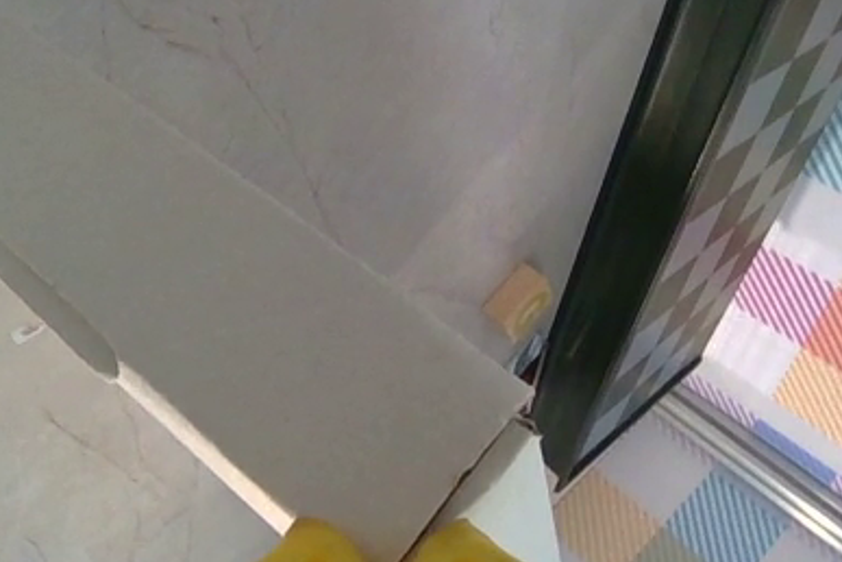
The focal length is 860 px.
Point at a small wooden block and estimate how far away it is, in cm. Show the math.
Position in the image: (521, 299)
Edge pixels: (497, 325), (544, 277)
Size in the image = sqrt((544 - 497)**2 + (325 - 277)**2) = 67 px
Actual size ~ 3.2 cm
Distance = focal length * actual size / size in the image = 860 * 3.2 / 67 = 41.1 cm
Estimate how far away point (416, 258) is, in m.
0.330
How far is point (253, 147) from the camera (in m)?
0.230
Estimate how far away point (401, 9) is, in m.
0.240
